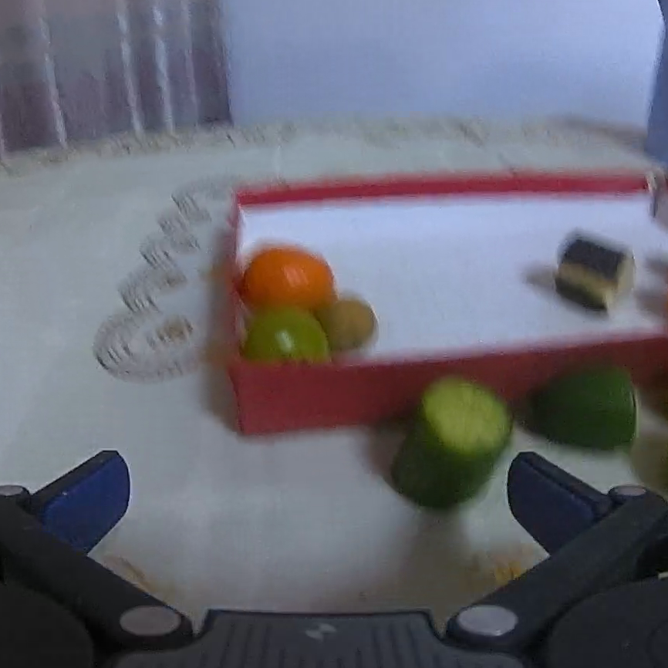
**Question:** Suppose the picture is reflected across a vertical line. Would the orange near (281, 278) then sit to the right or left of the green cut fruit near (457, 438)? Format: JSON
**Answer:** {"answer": "right"}

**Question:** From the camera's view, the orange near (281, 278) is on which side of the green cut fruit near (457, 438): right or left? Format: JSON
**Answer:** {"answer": "left"}

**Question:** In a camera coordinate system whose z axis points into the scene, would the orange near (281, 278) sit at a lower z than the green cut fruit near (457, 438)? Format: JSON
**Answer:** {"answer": "no"}

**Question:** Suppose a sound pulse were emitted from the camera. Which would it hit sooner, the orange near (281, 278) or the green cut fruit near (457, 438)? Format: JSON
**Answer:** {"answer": "the green cut fruit"}

